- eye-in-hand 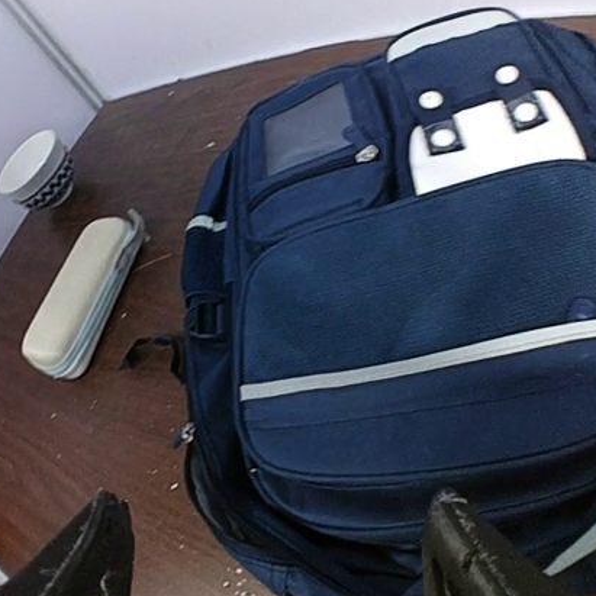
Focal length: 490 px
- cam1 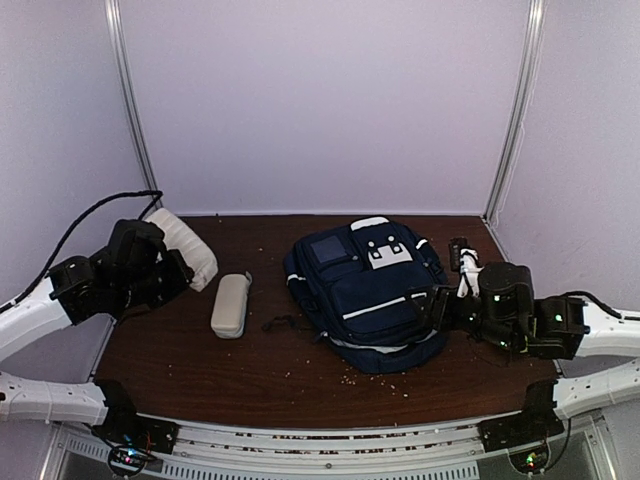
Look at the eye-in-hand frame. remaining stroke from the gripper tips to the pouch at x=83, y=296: 13 in
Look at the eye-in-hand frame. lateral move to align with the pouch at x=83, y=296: Left 7 in
